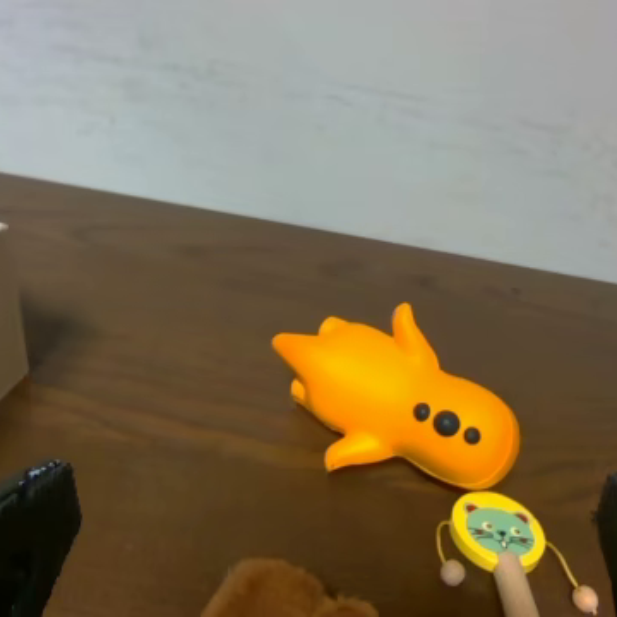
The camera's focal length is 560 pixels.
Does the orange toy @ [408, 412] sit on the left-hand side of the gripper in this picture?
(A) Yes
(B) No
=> (B) No
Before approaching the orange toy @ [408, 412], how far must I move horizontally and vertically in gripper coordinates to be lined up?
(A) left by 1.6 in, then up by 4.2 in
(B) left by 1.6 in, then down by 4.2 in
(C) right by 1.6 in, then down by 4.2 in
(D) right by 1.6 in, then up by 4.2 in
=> (C) right by 1.6 in, then down by 4.2 in
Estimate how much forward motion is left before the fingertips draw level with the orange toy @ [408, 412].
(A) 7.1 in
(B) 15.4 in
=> (A) 7.1 in
